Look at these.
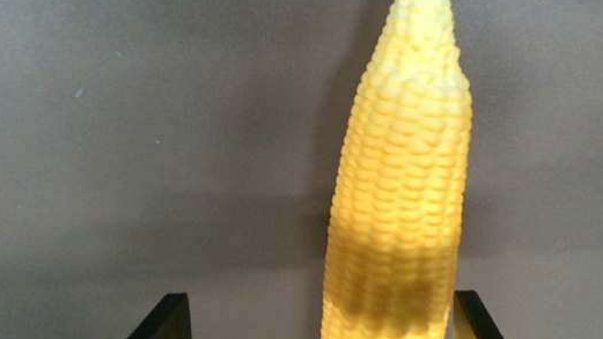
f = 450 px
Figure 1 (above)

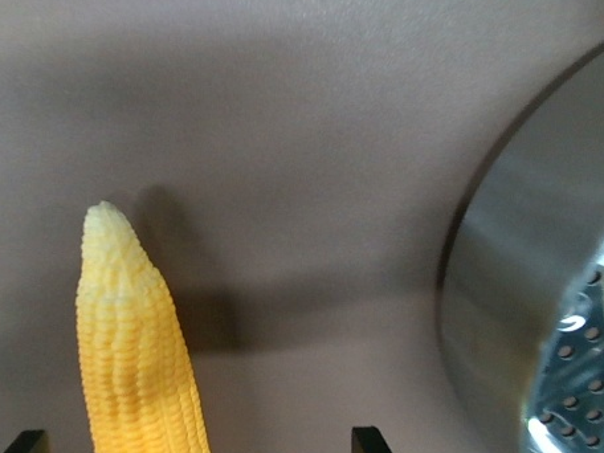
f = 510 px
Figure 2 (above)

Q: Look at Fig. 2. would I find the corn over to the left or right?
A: left
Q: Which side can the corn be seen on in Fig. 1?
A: right
